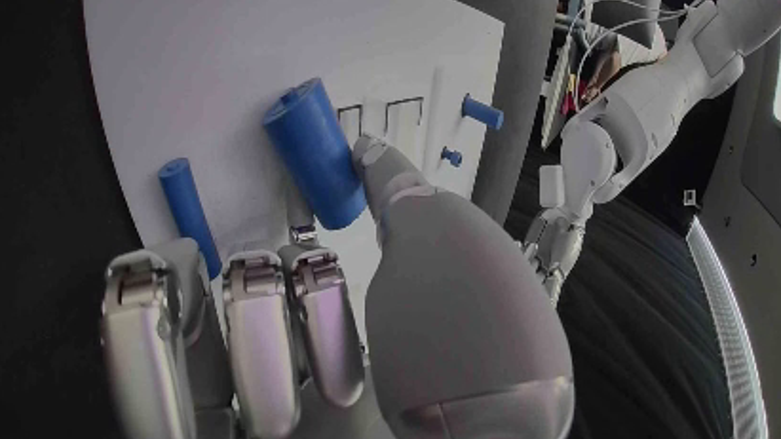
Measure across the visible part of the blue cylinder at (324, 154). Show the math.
True span ≈ 3.2 cm
Endpoints: (289, 172), (349, 143)
Span in the image = √((349 − 289)² + (172 − 143)²) = 67 px
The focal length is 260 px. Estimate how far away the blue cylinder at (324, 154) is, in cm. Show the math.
Distance from the camera = focal length × true span / span in the image = 260 × 3.2 / 67 = 12.4 cm
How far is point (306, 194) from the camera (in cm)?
12.9
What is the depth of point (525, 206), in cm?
136.1
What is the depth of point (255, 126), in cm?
12.1
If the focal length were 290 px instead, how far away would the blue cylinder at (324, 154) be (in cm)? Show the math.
Distance from the camera = focal length × true span / span in the image = 290 × 3.2 / 67 = 13.9 cm
